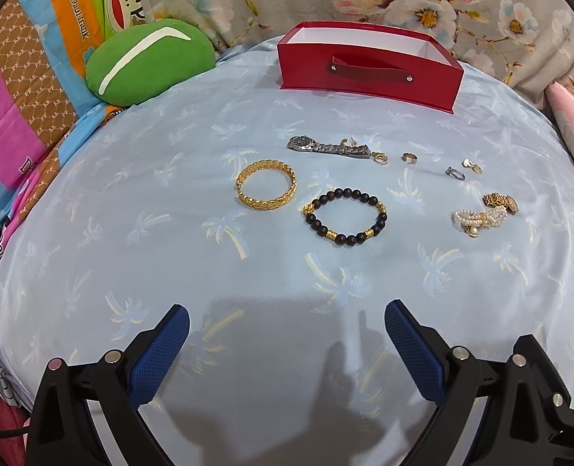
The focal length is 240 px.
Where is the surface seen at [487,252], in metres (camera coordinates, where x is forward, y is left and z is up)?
(0.164, -0.181, -0.018)

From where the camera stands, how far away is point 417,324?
84 millimetres

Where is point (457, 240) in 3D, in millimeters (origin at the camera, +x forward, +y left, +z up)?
(175, -149, -6)

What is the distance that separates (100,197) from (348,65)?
0.419 metres

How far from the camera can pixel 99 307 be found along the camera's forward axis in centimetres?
15.9

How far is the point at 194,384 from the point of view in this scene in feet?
0.418

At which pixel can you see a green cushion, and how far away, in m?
(149,60), 0.404 m

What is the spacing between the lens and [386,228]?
0.188m

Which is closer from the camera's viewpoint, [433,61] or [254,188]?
[254,188]

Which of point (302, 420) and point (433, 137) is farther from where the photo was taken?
point (433, 137)

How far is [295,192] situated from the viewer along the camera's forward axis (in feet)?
0.716

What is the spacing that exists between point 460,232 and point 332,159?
14.8 cm

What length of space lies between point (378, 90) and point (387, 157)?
19.7 cm

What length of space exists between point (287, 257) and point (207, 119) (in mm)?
269

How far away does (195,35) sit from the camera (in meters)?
0.466

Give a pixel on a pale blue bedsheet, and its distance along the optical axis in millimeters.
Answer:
[135,253], 191 millimeters

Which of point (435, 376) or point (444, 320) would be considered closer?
point (435, 376)

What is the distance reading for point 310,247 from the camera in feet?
0.600

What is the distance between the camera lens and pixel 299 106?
0.334 meters

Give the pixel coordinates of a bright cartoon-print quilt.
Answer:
[21, 76]
